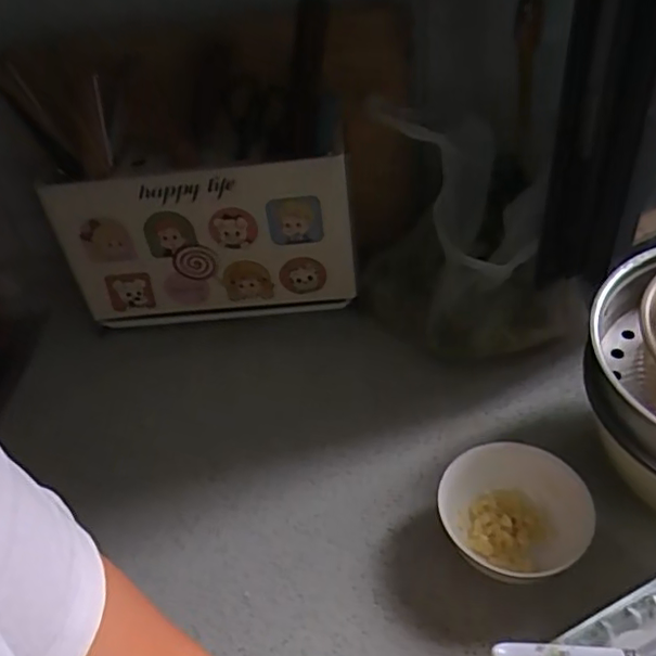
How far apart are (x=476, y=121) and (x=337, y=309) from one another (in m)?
0.29

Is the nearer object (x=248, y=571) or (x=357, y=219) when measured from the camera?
(x=248, y=571)

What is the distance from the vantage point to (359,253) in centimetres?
87.8

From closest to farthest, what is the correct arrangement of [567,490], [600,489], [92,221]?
[567,490]
[600,489]
[92,221]

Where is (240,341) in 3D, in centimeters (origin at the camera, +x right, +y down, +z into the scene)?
(-11.7, 1.7, 83.9)

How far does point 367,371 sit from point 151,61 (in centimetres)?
41.6

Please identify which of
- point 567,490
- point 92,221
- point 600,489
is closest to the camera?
point 567,490

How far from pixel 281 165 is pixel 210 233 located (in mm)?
125

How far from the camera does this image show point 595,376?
20.95 inches

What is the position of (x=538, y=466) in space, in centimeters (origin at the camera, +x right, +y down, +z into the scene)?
(19.1, 12.6, 57.6)

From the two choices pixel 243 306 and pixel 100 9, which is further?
pixel 243 306

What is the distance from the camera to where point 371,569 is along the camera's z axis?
57.7cm

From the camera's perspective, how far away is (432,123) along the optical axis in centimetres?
73.7

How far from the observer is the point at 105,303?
0.80m

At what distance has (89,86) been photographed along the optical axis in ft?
2.05

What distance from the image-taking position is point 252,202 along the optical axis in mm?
687

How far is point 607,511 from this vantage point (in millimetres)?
608

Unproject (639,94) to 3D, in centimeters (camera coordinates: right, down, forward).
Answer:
(25.6, -19.2, 51.9)

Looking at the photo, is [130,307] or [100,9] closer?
[100,9]

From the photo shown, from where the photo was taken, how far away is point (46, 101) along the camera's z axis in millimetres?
653

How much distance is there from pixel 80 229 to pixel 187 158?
155 millimetres

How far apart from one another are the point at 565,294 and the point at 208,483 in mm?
434

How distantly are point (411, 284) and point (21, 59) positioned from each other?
486mm
